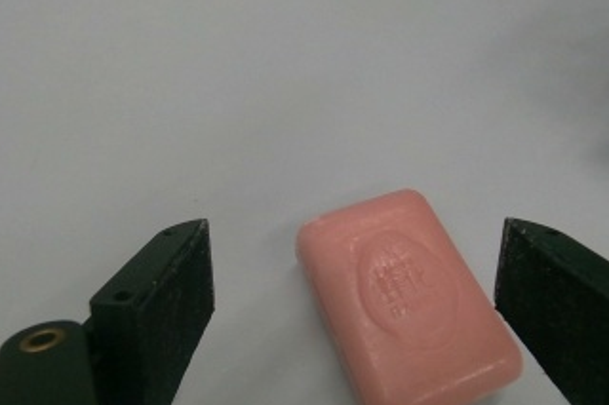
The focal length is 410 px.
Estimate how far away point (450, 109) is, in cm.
22.0
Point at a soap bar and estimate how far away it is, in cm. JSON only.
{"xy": [425, 345], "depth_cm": 12.9}
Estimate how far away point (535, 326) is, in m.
0.086
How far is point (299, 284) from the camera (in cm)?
16.8
